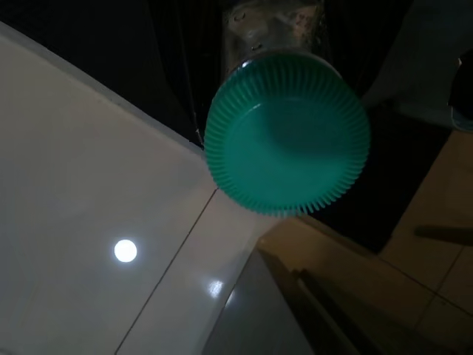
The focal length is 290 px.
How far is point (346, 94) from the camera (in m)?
0.06
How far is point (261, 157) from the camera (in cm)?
6.4
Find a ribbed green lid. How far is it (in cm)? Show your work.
Pixel: (286, 144)
Edges: (223, 83), (346, 189)
Span in pixels = √((346 − 223)² + (189 − 83)²) = 162 px
Physical span ≈ 3.8 cm
Distance from the camera = focal length × physical span / span in pixels = 290 × 3.8 / 162 = 6.8 cm
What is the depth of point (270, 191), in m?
0.07
